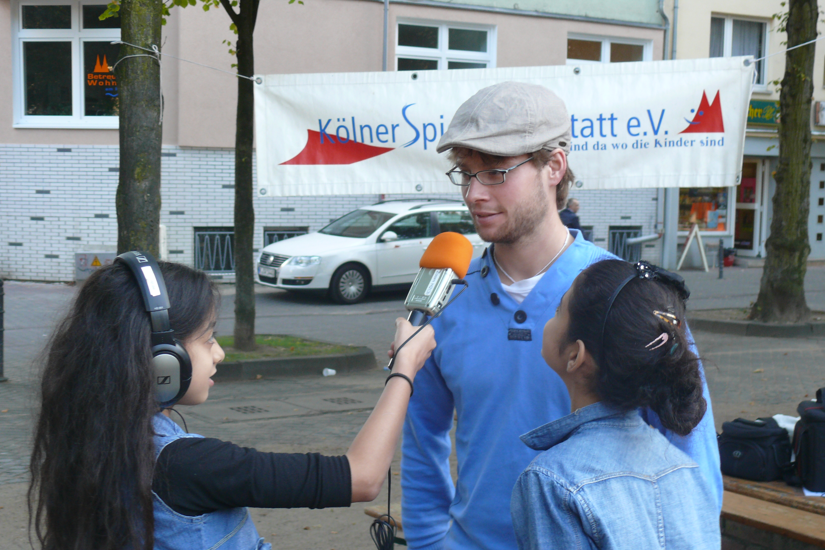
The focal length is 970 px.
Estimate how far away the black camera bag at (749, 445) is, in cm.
392.6
